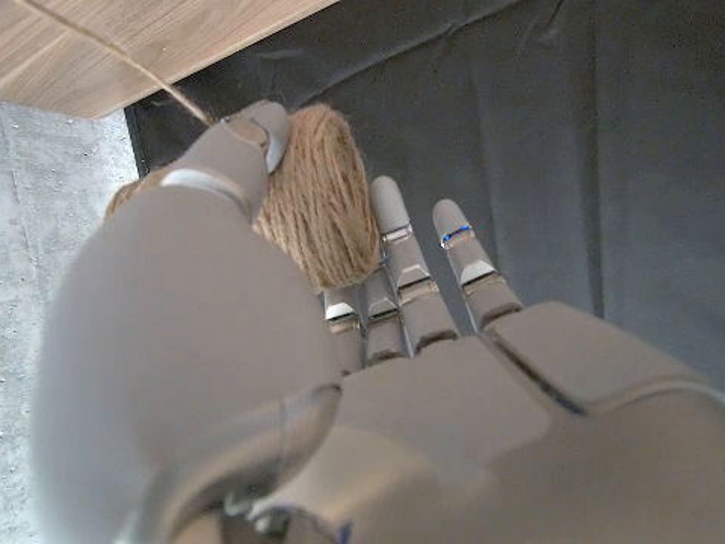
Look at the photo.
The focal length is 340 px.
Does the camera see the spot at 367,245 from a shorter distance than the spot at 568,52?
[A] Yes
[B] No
[A]
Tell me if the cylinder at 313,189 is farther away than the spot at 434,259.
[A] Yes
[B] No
[B]
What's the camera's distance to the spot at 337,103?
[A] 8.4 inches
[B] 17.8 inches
[B]
